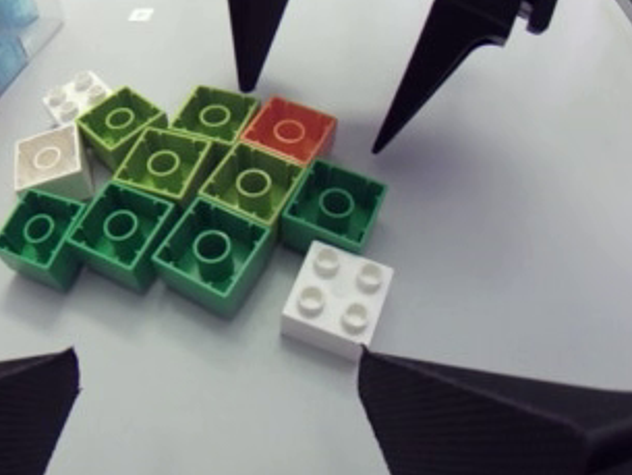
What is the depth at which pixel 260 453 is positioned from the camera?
147mm

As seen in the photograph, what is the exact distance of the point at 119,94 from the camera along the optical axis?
0.202 m

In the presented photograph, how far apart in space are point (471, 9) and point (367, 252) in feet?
0.348

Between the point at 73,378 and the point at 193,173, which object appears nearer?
the point at 73,378

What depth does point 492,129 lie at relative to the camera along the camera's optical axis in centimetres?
23.8

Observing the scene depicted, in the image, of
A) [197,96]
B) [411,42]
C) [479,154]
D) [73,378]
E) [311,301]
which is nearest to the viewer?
[73,378]

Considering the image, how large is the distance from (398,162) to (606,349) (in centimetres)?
13.1

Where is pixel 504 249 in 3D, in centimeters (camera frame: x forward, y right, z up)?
(19.9, 8.5, -0.5)

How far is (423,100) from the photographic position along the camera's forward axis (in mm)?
188

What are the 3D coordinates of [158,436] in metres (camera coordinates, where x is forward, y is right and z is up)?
(0.146, -0.052, -0.070)

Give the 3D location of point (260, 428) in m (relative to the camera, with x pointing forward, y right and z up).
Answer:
(0.152, -0.017, -0.066)

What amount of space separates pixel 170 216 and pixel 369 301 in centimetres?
7.9

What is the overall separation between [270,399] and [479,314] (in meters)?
0.089

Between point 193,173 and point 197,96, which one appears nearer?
point 193,173

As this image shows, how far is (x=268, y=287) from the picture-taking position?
0.180 meters

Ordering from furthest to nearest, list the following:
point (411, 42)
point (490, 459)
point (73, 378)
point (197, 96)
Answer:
point (411, 42) → point (197, 96) → point (73, 378) → point (490, 459)

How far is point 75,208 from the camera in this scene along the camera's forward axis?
16.8cm

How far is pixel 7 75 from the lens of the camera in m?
0.228

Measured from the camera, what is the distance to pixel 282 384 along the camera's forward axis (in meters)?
0.161

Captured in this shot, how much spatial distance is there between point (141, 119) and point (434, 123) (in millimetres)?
147

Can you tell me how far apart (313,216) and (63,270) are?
100mm

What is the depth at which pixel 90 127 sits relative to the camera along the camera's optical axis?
0.633 feet

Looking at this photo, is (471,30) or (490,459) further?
(471,30)
